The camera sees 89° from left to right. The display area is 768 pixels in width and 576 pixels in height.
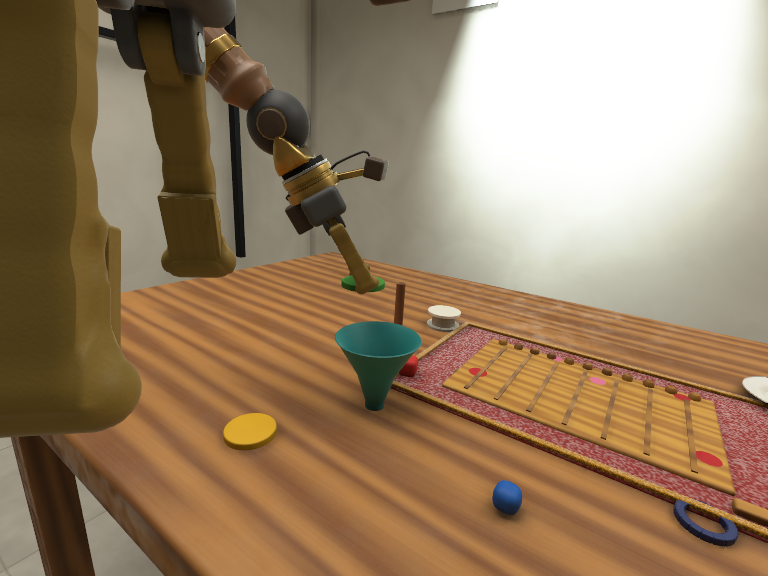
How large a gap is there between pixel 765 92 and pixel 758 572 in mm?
1800

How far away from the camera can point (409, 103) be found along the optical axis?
87.40 inches

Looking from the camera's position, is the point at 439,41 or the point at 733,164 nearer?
the point at 733,164

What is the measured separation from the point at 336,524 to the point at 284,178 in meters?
0.372

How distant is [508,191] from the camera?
2.011m

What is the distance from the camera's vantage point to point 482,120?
2.012 m

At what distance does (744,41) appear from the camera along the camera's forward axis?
143.1 centimetres

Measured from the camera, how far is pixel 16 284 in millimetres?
67

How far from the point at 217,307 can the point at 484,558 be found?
0.717m

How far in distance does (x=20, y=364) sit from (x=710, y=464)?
1.987 ft

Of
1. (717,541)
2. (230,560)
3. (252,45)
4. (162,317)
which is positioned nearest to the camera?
(230,560)

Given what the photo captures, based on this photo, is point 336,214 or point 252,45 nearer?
point 336,214

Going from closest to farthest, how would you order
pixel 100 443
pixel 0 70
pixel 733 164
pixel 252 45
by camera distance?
pixel 0 70 → pixel 100 443 → pixel 733 164 → pixel 252 45

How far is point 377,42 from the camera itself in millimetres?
2255

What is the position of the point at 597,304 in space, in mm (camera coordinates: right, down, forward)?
(1023, 79, 1884)

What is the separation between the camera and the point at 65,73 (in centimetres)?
6.9

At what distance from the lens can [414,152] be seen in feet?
7.429

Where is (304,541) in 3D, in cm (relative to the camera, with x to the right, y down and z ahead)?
(-6.8, 21.6, 33.6)

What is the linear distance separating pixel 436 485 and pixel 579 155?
181.9 cm

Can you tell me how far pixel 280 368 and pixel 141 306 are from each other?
426 millimetres

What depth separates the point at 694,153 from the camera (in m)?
1.572

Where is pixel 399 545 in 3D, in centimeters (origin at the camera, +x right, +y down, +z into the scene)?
(1.3, 22.1, 33.7)

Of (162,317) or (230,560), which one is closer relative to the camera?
(230,560)
